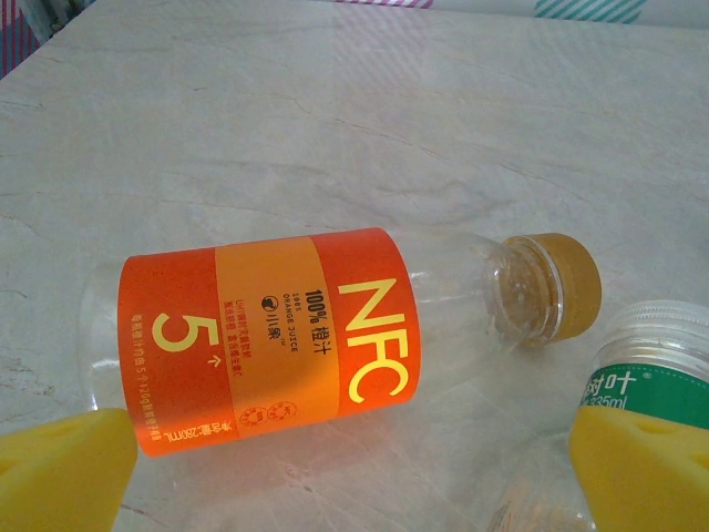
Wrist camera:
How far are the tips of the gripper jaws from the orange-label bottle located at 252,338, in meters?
Around 0.034 m
